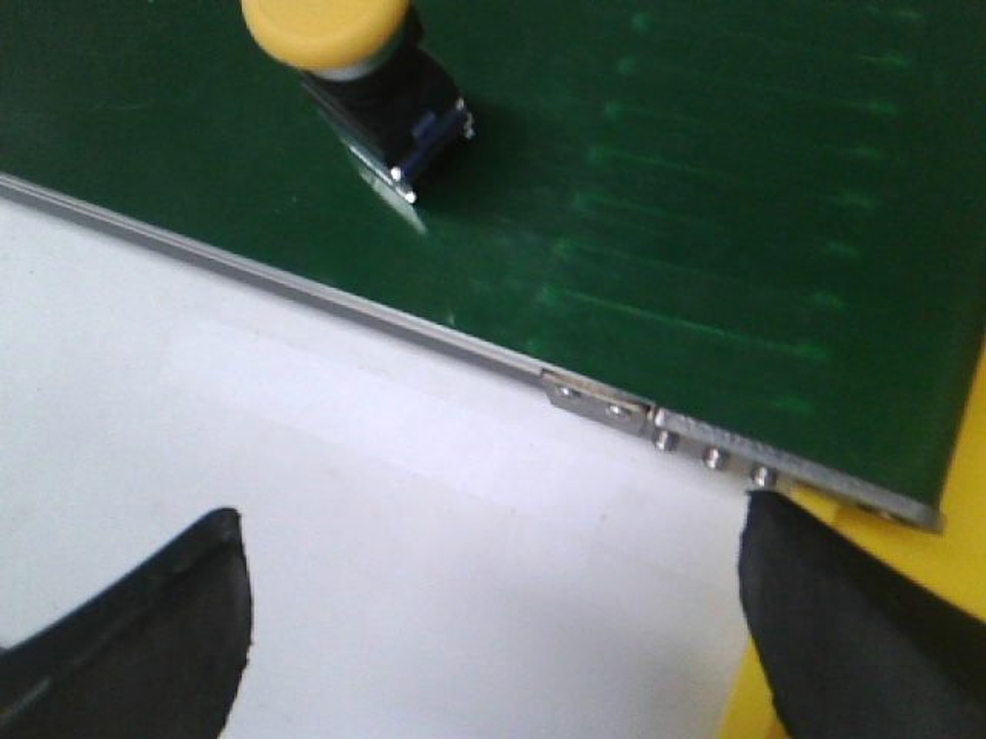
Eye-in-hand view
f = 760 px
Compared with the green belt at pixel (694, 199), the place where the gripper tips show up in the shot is lower.
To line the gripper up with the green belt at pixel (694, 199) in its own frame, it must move 35 mm up.
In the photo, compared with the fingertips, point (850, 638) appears lower.
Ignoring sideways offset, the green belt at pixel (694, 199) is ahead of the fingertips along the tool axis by 125 mm.
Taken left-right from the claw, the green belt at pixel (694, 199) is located 56 mm right.
